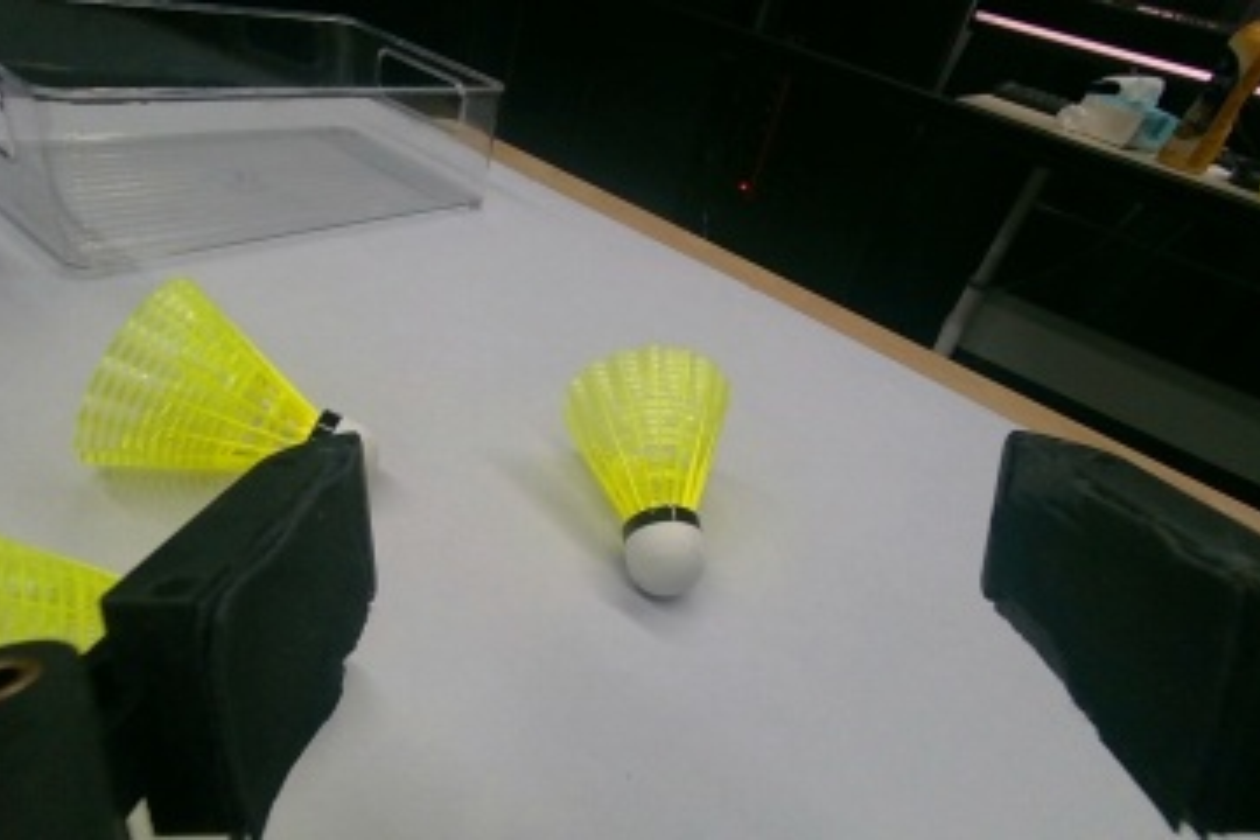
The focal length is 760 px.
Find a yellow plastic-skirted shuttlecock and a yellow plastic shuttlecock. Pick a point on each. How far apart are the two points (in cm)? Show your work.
Yellow plastic-skirted shuttlecock: at (22, 596), depth ≈ 14.1 cm
Yellow plastic shuttlecock: at (652, 393), depth ≈ 26.5 cm
Gap across the image ≈ 13.1 cm
Depth gap = 26.5 − 14.1 = 12.4 cm
Total distance = √(gap across the image² + depth gap²) = √(13.1² + 12.4²) = 18.0 cm
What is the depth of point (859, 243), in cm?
178.9
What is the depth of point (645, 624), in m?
0.242
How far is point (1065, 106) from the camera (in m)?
1.203
